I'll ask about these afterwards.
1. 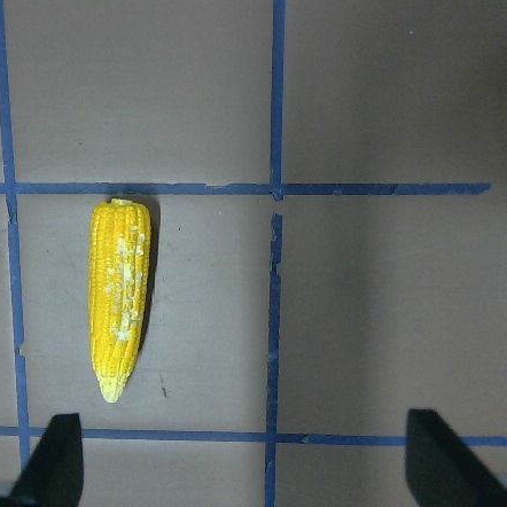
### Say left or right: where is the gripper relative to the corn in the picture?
right

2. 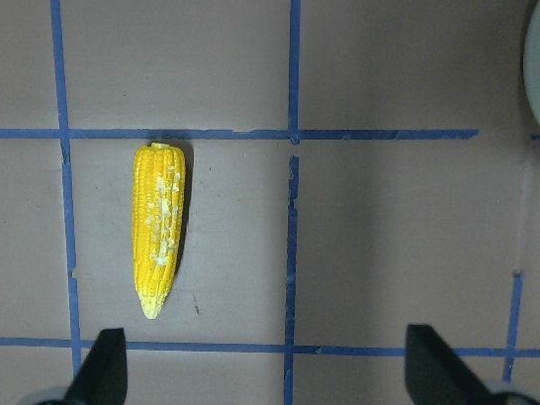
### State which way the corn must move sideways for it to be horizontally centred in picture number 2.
right

